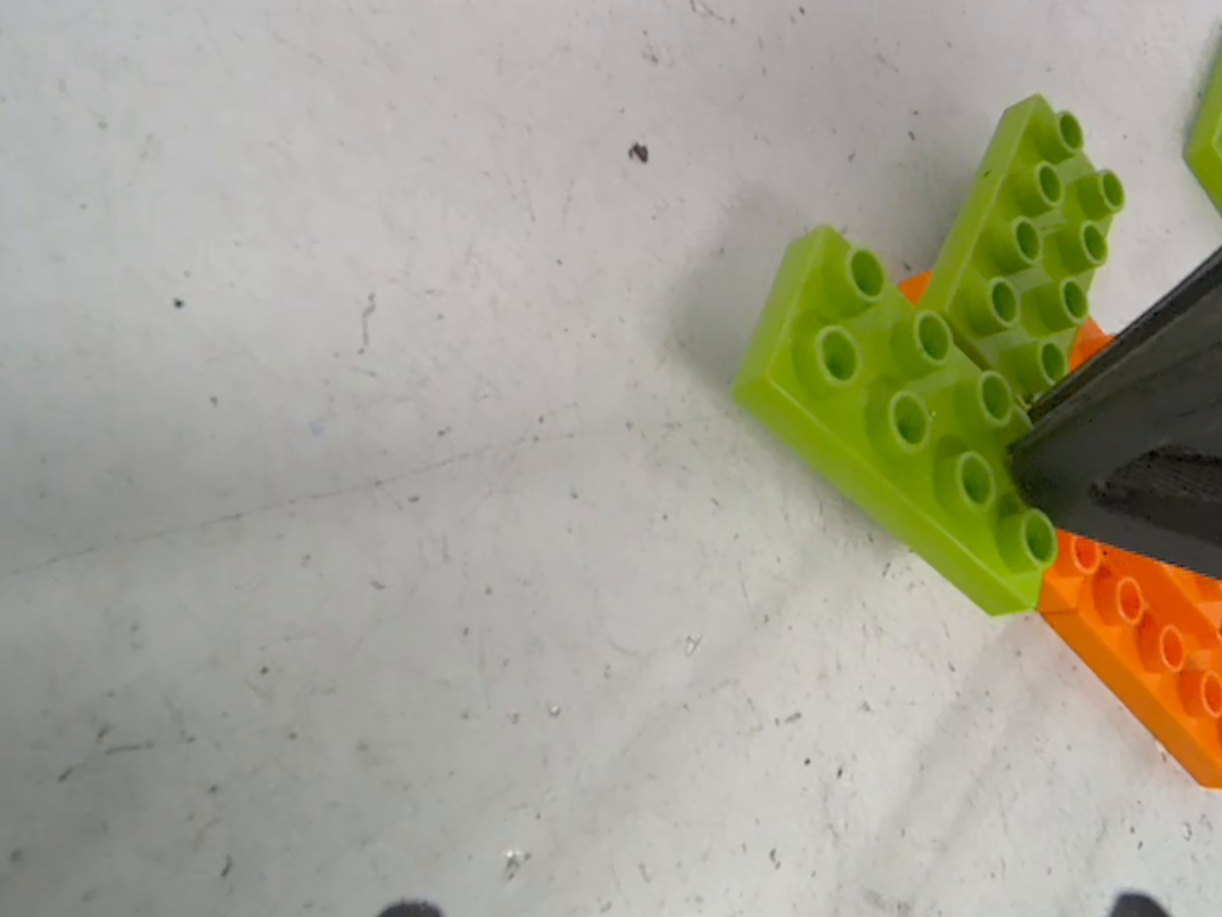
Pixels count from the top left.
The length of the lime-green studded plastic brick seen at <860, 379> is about 0.063 metres.
